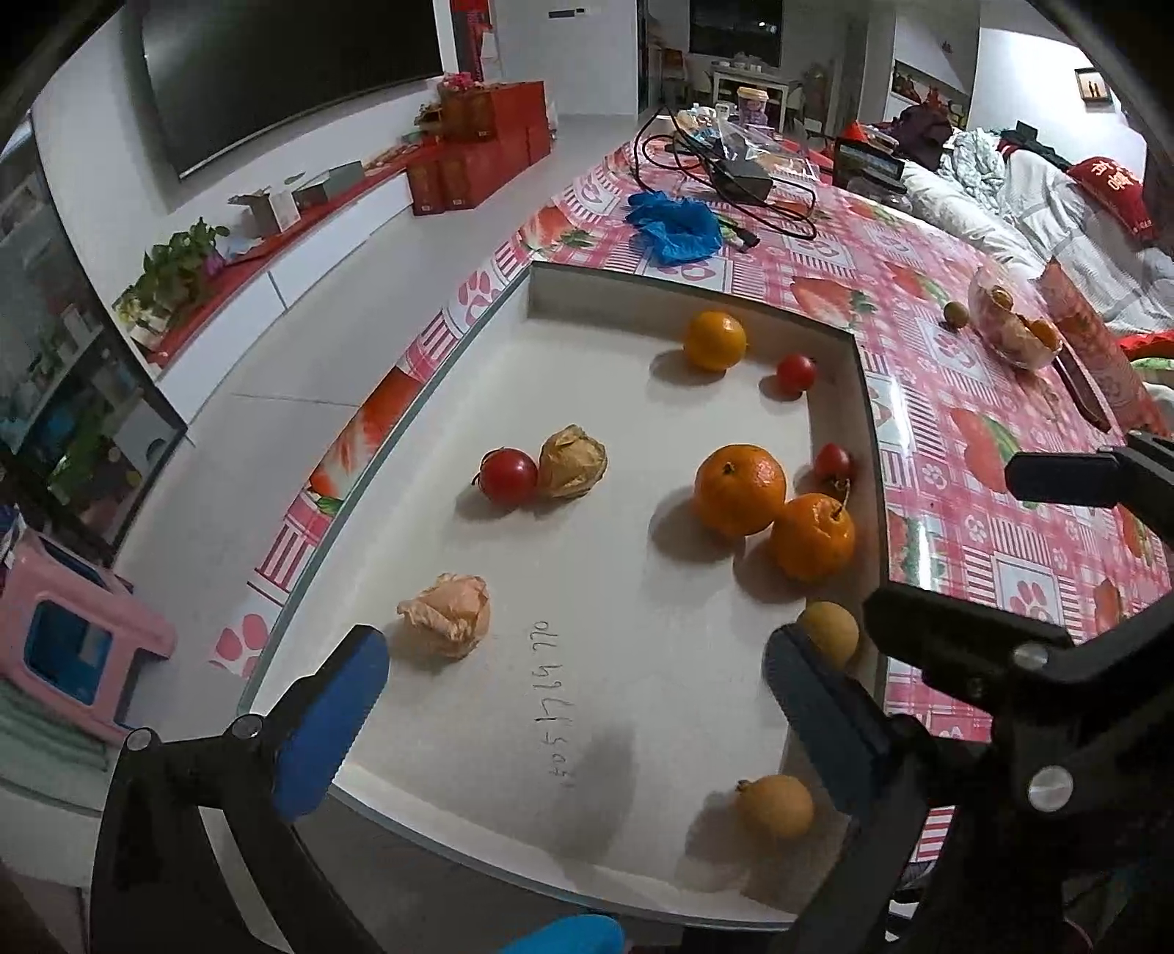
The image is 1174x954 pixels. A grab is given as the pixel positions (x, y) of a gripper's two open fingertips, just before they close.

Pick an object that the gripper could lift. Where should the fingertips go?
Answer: [[737, 598], [790, 469]]

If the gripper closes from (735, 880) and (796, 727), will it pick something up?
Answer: Yes

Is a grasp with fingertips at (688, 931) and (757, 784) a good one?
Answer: No

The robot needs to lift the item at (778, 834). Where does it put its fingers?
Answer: [[752, 862], [789, 748]]

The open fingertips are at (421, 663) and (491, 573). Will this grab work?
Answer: Yes

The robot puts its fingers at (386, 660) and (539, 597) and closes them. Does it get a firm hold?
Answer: Yes

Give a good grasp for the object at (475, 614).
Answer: [[428, 580], [501, 666]]

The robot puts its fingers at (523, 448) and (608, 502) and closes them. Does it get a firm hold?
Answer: Yes

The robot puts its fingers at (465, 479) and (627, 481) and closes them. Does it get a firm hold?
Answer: Yes

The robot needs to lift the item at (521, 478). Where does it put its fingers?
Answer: [[532, 445], [559, 525]]

